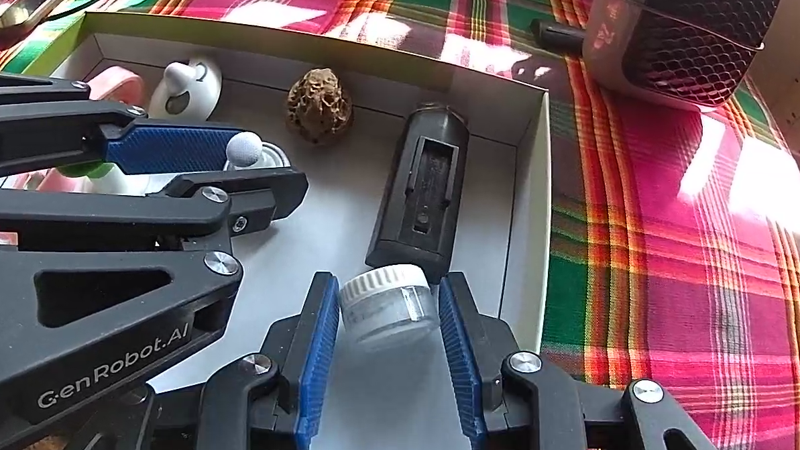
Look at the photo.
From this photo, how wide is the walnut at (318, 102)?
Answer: Best guess: 25 mm.
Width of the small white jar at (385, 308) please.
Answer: 26 mm
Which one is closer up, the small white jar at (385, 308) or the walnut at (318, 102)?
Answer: The small white jar is the nearer one.
